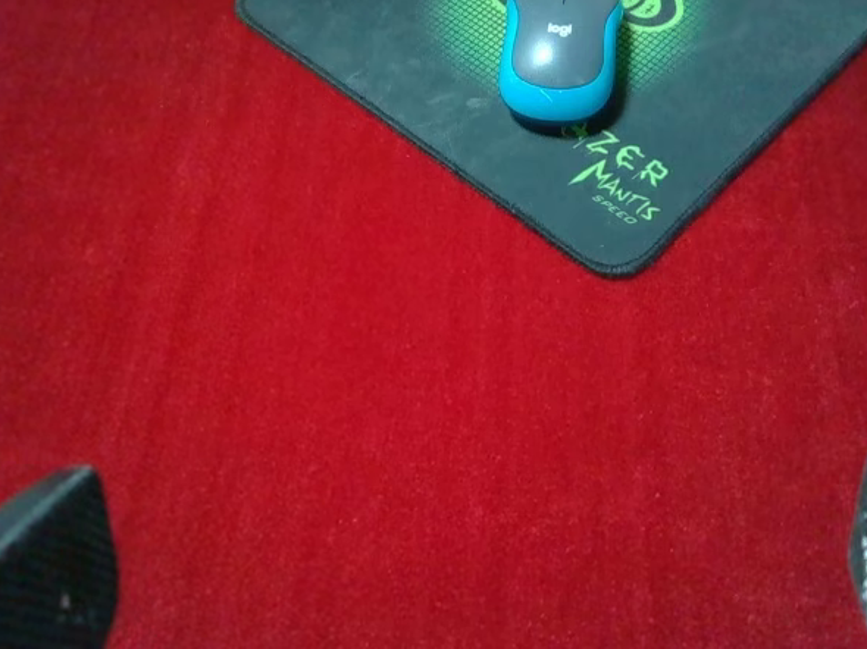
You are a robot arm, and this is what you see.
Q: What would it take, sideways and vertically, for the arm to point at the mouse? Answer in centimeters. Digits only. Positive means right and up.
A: (5.1, 2.2)
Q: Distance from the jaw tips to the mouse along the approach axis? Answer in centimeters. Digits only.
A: 32.8
